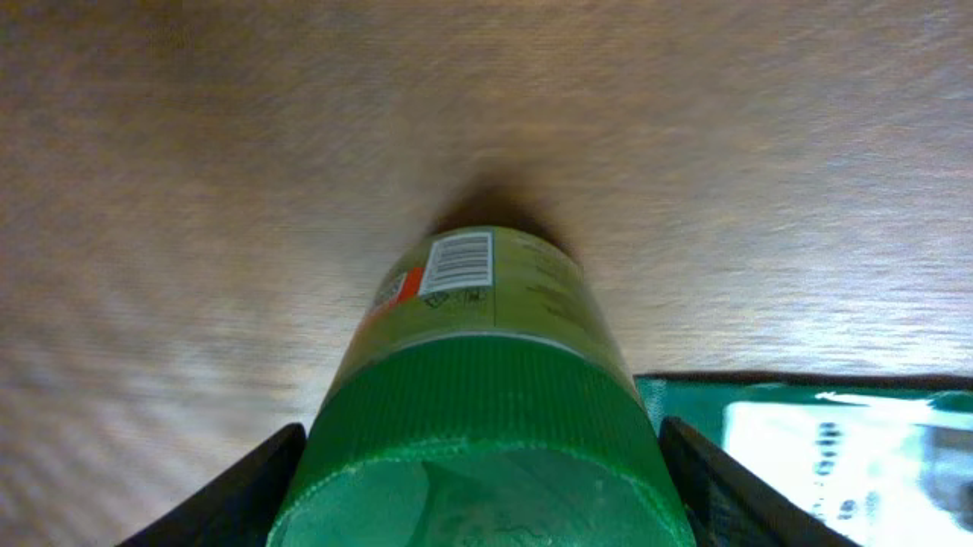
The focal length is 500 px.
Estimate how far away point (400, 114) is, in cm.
13.5
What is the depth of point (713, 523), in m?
0.071
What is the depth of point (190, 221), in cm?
15.9
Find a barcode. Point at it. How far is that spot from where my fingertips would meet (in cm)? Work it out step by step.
Where the fingertips would meet: at (483, 449), depth ≈ 9.5 cm
Barcode: at (461, 252), depth ≈ 11.3 cm
Forward = object depth − fingertip depth = 11.3 − 9.5 = 1.8 cm
Right of the fingertips ≈ -0.5 cm
Down from the fingertips ≈ -3.9 cm
Distance = √(forward² + right² + down²) = √(1.8² + (-0.5)² + (-3.9)²) = 4.3 cm
